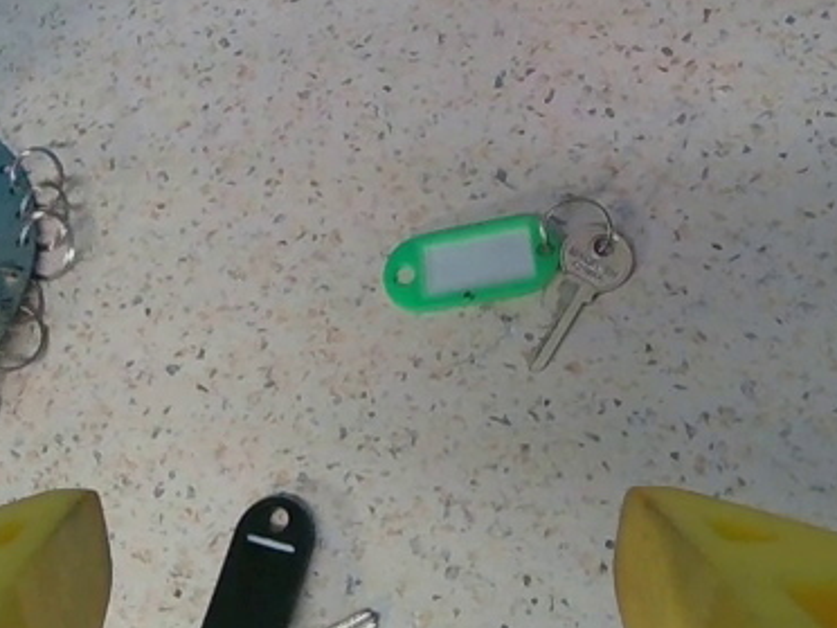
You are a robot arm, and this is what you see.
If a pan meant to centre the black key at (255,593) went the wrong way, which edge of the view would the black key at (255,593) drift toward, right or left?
Left
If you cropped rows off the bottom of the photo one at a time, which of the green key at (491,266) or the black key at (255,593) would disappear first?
The black key
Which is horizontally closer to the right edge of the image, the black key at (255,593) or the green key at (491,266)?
The green key
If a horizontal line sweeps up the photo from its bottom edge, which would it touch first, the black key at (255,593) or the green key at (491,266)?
The black key
